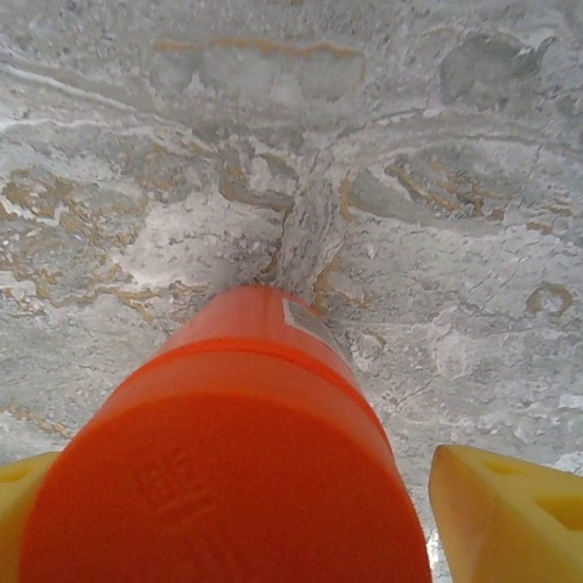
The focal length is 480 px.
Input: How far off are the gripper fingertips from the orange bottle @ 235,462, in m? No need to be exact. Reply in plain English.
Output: Measured at the fingertips, my distance to the orange bottle @ 235,462 is 0.04 m.
